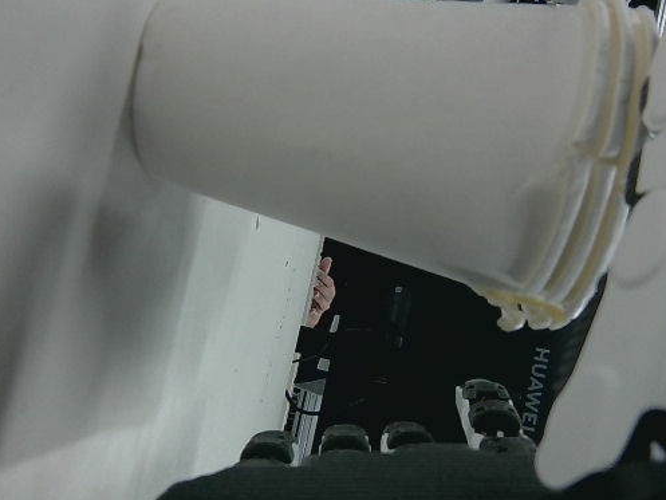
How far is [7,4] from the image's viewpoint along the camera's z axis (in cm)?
10.7

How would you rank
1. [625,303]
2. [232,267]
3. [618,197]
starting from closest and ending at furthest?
[625,303] < [618,197] < [232,267]

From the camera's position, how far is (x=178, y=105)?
15.1cm

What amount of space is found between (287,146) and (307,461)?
69 mm

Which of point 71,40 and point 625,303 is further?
point 71,40

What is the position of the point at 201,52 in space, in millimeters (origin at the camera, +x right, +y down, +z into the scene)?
(-30, -46, 148)

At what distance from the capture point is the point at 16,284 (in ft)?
0.408

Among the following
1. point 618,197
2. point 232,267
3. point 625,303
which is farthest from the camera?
point 232,267

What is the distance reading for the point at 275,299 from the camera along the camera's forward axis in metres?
0.414

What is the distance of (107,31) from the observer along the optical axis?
13.9 cm

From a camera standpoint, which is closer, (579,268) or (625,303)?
(625,303)

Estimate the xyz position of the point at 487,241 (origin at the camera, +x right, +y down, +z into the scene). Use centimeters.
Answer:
(3.3, -0.2, 13.2)

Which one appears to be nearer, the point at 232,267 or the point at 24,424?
the point at 24,424

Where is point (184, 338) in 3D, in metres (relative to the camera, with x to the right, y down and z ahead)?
(-0.056, 0.033, 0.236)

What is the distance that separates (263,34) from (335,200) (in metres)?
0.041

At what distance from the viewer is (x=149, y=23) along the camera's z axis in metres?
0.155

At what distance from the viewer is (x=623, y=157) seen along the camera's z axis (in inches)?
4.69

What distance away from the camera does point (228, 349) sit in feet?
1.024

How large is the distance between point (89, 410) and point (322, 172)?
91 mm

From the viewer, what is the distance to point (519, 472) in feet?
0.306

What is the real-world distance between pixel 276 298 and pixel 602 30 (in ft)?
1.054

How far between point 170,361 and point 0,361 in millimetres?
104
